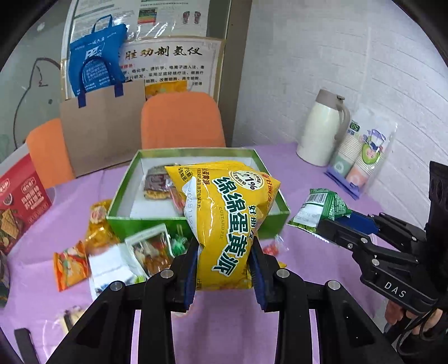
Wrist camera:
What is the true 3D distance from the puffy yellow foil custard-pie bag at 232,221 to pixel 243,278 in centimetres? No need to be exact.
4 cm

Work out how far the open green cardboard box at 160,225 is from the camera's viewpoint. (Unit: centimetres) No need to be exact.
22 cm

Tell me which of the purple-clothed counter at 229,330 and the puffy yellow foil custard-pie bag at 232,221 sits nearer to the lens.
The puffy yellow foil custard-pie bag

